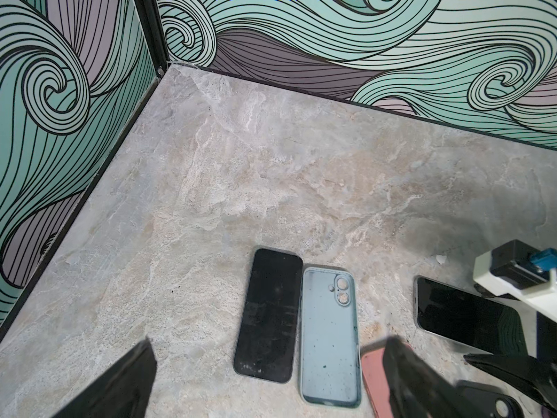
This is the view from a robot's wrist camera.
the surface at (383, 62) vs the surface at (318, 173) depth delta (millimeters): 75
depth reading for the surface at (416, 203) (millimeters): 431
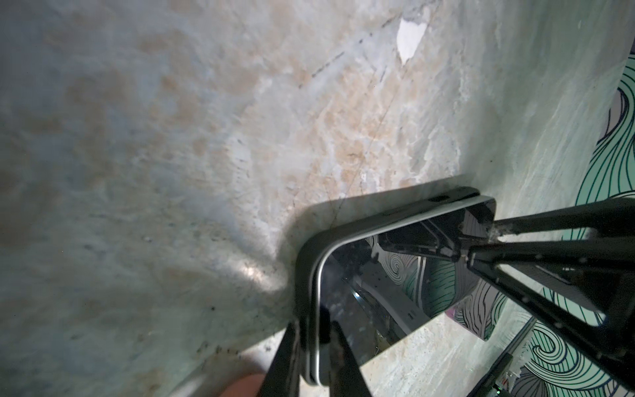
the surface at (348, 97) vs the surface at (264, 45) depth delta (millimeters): 21
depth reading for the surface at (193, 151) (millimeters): 64
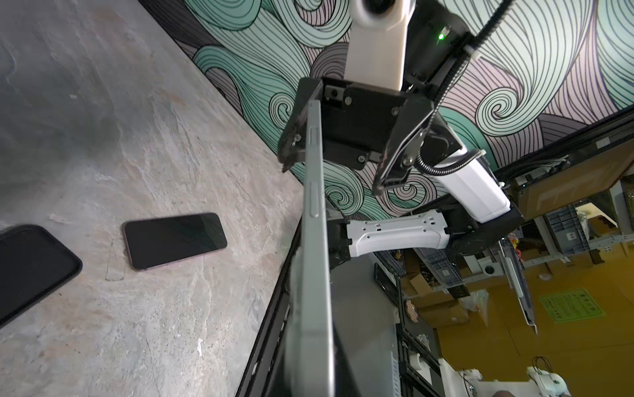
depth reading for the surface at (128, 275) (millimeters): 303
